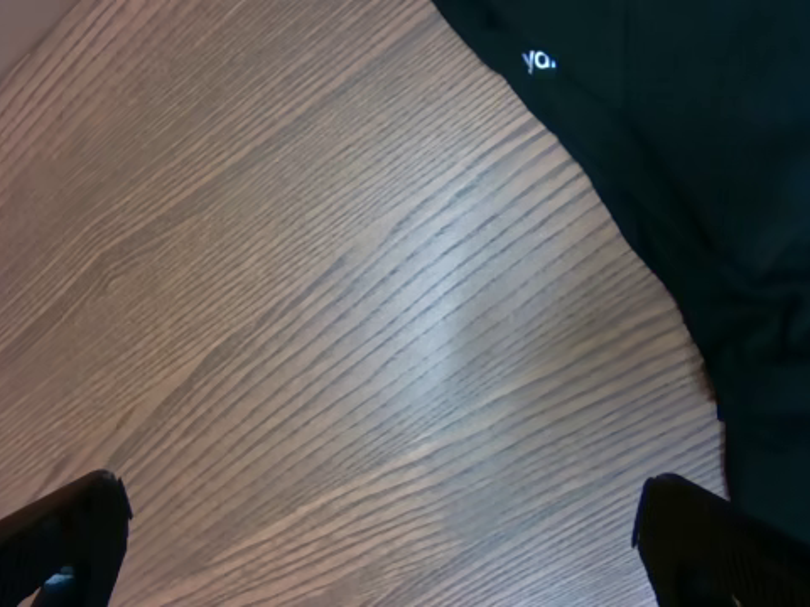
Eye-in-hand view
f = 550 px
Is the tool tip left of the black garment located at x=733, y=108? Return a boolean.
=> True
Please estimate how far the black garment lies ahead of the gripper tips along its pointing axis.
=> 21.1 cm.
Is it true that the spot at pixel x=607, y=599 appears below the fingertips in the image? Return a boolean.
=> True.
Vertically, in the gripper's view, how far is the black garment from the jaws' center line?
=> Up: 4.7 cm.
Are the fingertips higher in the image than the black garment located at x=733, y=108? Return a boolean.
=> False.
